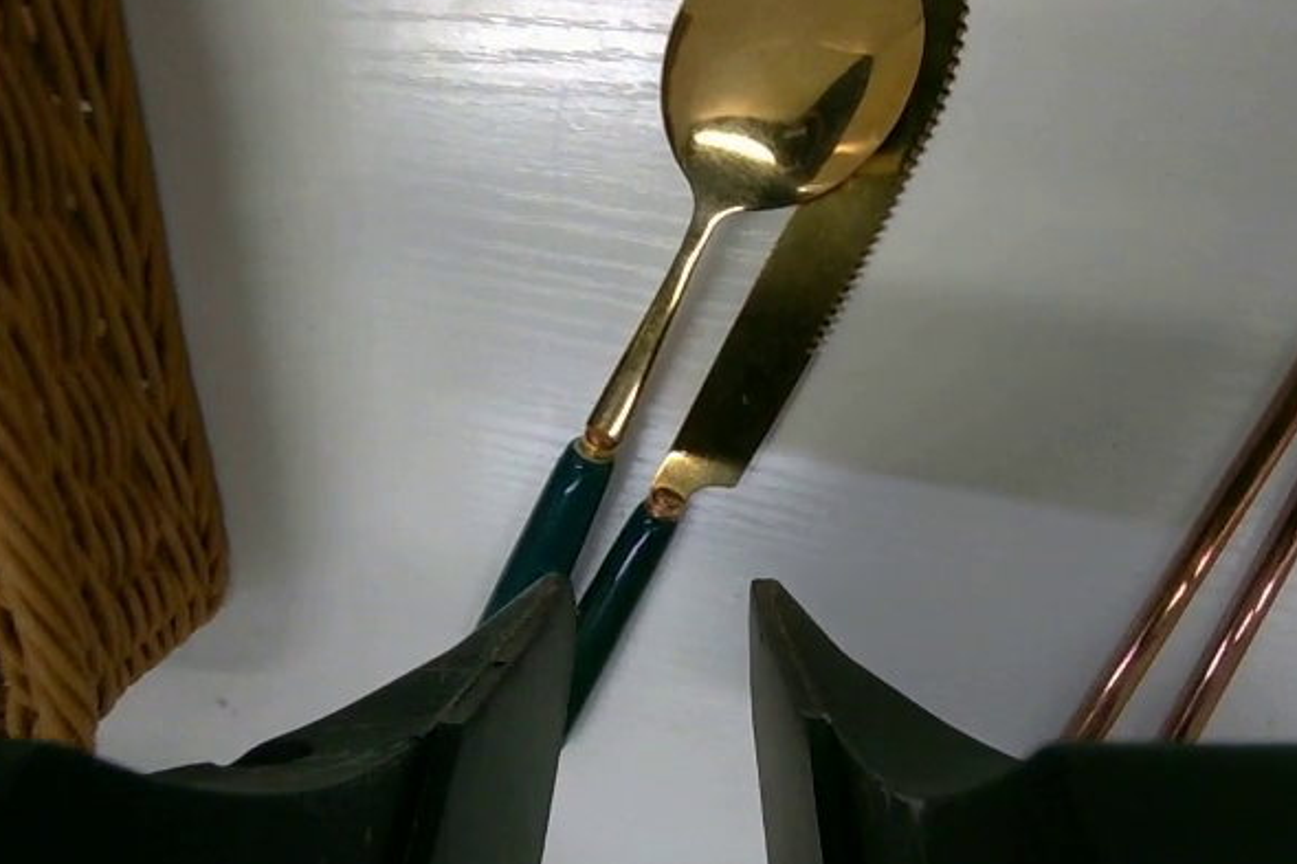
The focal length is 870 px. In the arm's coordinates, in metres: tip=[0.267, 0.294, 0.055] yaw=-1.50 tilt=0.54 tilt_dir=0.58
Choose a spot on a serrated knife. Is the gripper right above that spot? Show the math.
Serrated knife: pixel (801, 289)
Going straight down, the gripper lands at: (719, 504)
Error right in the image ≈ 0.015 m
Error up in the image ≈ 0.047 m
Image right, in the arm's axes = (cos(yaw), sin(yaw)) = (cos(-1.50), sin(-1.50)) = (0.071, -0.997)
Image up, in the arm's axes = (-sin(yaw), cos(yaw)) = (0.997, 0.071)
Move = error right × image right + error up × image up = 0.015 × (0.071, -0.997) + 0.047 × (0.997, 0.071) = (0.048, -0.012) m
Target = tip + move = (0.267, 0.294) + (0.048, -0.012) = (0.315, 0.282) m
Length of the move = √(0.048² + (-0.012)²) = 0.049 m
Lined up (within 0.02 m)? 0.049 ≥ 0.02, so no
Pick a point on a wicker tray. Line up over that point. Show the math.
Wicker tray: pixel (97, 548)
Going straight down, the gripper lands at: (719, 504)
Error right in the image ≈ -0.122 m
Error up in the image ≈ -0.005 m
Image right, in the arm's axes = (cos(yaw), sin(yaw)) = (cos(-1.50), sin(-1.50)) = (0.071, -0.997)
Image up, in the arm's axes = (-sin(yaw), cos(yaw)) = (0.997, 0.071)
Move = error right × image right + error up × image up = -0.122 × (0.071, -0.997) + (-0.005) × (0.997, 0.071) = (-0.014, 0.121) m
Target = tip + move = (0.267, 0.294) + (-0.014, 0.121) = (0.253, 0.415) m
Length of the move = √((-0.014)² + 0.121²) = 0.122 m
Lined up to begin with (within 0.02 m)? 0.122 ≥ 0.02, so no
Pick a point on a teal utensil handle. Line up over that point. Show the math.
Teal utensil handle: pixel (568, 504)
Going straight down, the gripper lands at: (719, 504)
Error right in the image ≈ -0.033 m
Error up in the image ≈ -0.002 m
Image right, in the arm's axes = (cos(yaw), sin(yaw)) = (cos(-1.50), sin(-1.50)) = (0.071, -0.997)
Image up, in the arm's axes = (-sin(yaw), cos(yaw)) = (0.997, 0.071)
Move = error right × image right + error up × image up = -0.033 × (0.071, -0.997) + (-0.002) × (0.997, 0.071) = (-0.004, 0.033) m
Target = tip + move = (0.267, 0.294) + (-0.004, 0.033) = (0.263, 0.327) m
Length of the move = √((-0.004)² + 0.033²) = 0.033 m
Lined up to begin with (within 0.02 m)? 0.033 ≥ 0.02, so no
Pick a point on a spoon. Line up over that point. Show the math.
Spoon: pixel (792, 62)
Going straight down, the gripper lands at: (719, 504)
Error right in the image ≈ 0.013 m
Error up in the image ≈ 0.084 m
Image right, in the arm's axes = (cos(yaw), sin(yaw)) = (cos(-1.50), sin(-1.50)) = (0.071, -0.997)
Image up, in the arm's axes = (-sin(yaw), cos(yaw)) = (0.997, 0.071)
Move = error right × image right + error up × image up = 0.013 × (0.071, -0.997) + 0.084 × (0.997, 0.071) = (0.085, -0.007) m
Target = tip + move = (0.267, 0.294) + (0.085, -0.007) = (0.352, 0.287) m
Length of the move = √(0.085² + (-0.007)²) = 0.085 m
Lined up to begin with (within 0.02 m)? 0.085 ≥ 0.02, so no
